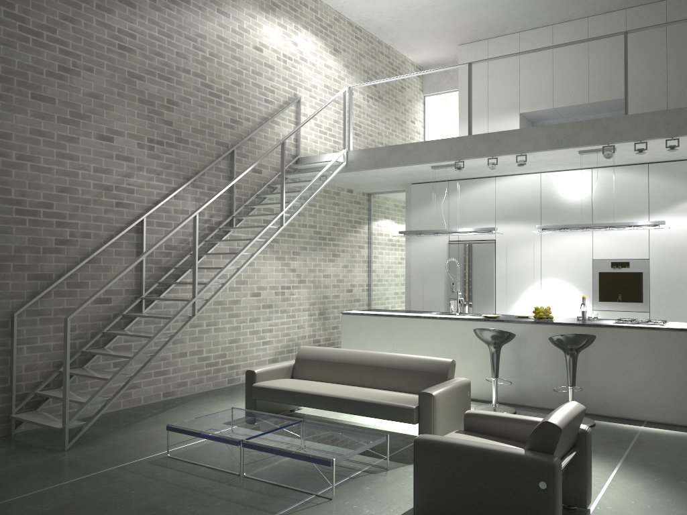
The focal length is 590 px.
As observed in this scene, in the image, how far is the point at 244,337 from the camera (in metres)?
8.18

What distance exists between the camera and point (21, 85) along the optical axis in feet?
18.6

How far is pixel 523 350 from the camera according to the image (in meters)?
6.81

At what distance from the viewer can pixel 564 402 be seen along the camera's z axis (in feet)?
21.5

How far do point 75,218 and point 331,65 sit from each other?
5.46 metres

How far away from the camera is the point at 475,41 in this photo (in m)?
11.5

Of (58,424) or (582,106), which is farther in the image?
(582,106)

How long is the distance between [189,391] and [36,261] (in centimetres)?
250

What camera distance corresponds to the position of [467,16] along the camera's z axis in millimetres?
10366

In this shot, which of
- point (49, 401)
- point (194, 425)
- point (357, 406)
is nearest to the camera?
point (194, 425)

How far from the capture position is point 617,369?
6.27 meters

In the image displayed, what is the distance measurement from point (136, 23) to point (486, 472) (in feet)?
19.9

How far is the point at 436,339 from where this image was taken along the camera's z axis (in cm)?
741

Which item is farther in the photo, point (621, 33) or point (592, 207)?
point (592, 207)

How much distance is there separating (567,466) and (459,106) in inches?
352

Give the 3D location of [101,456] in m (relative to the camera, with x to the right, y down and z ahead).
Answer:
(-1.98, 1.63, 4.87)

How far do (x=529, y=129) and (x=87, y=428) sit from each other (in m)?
5.81

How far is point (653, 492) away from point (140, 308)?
525cm

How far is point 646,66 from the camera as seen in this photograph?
983 cm

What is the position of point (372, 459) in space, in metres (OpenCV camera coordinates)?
(0.24, 1.65, 4.86)

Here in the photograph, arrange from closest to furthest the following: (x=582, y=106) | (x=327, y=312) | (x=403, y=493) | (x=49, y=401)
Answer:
1. (x=403, y=493)
2. (x=49, y=401)
3. (x=327, y=312)
4. (x=582, y=106)

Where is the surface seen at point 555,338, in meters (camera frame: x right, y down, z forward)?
(2.14, 0.82, 5.99)

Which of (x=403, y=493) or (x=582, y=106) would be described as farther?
(x=582, y=106)
